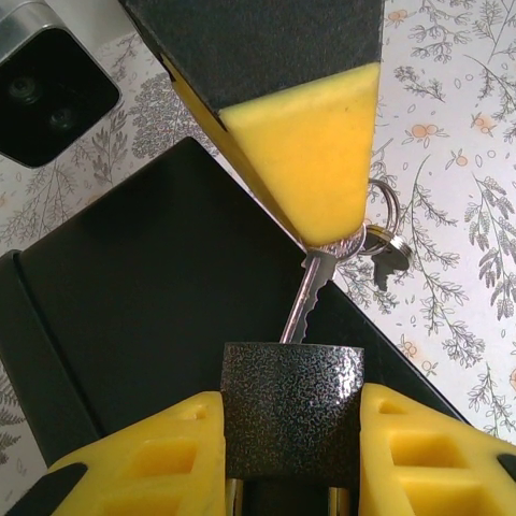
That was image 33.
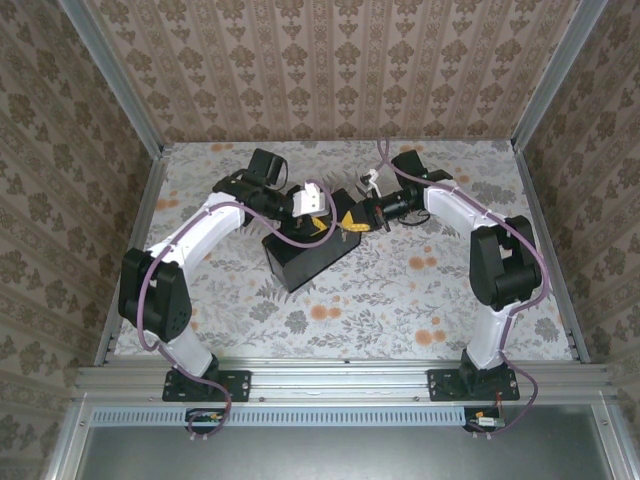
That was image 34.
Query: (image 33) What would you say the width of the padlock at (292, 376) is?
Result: 1.0 in
